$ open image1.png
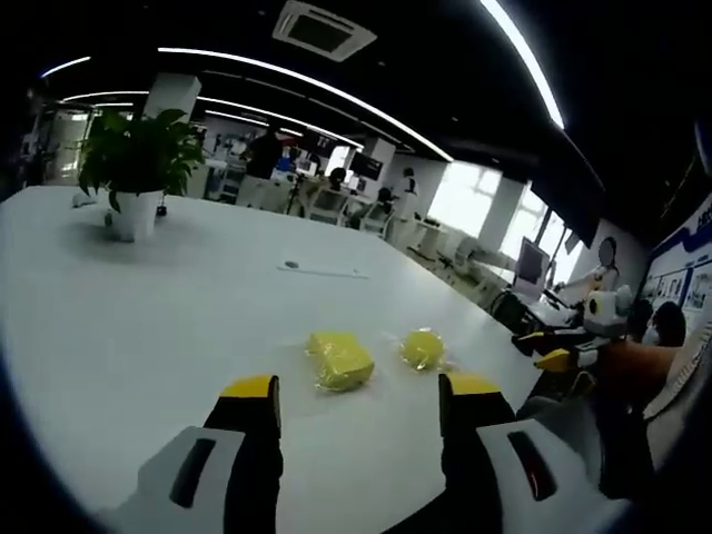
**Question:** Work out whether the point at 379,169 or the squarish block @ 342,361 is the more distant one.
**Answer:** The point at 379,169, by depth.

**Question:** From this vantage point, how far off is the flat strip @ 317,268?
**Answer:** That's 0.67 m.

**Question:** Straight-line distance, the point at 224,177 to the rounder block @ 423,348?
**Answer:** 3.19 m

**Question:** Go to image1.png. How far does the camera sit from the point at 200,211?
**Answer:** It's roughly 0.75 m from the lens.

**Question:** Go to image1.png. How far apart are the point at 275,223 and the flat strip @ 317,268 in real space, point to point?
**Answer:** approx 0.41 m

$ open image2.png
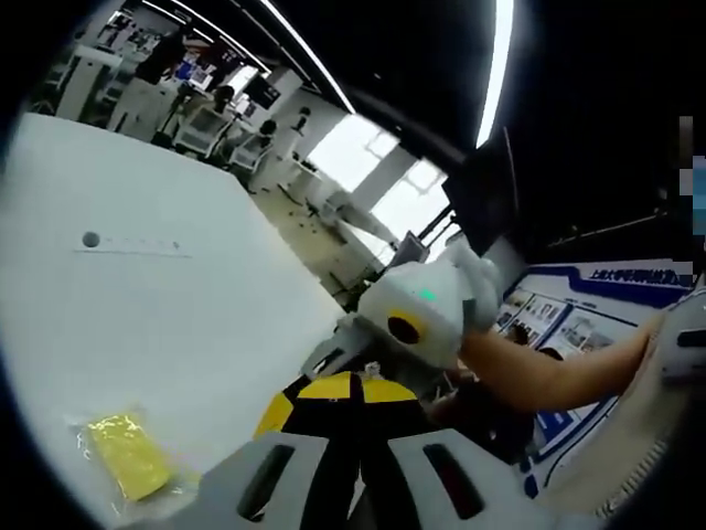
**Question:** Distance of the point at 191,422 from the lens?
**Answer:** Maybe 0.19 m.

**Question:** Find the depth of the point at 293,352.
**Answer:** I'd estimate 0.46 m.

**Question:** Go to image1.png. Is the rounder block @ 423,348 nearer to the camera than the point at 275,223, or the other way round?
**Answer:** Pretty sure it's the rounder block @ 423,348.

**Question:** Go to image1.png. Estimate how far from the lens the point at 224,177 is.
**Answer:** It's about 2.58 m away.

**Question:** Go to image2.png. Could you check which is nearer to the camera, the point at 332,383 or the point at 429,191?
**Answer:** Pretty sure it's the point at 332,383.

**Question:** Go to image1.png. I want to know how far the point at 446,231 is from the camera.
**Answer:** The point at 446,231 sits about 4.93 m away.

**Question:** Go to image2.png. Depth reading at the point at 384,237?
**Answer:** 4.78 m.

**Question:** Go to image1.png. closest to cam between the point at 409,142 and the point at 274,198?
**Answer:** The point at 274,198 is closest.

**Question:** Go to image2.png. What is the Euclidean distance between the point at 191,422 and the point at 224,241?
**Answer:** Looks like 0.48 m.

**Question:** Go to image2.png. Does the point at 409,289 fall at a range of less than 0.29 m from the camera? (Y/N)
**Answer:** Y.

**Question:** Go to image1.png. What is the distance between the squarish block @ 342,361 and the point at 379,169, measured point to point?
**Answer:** Roughly 4.01 m.

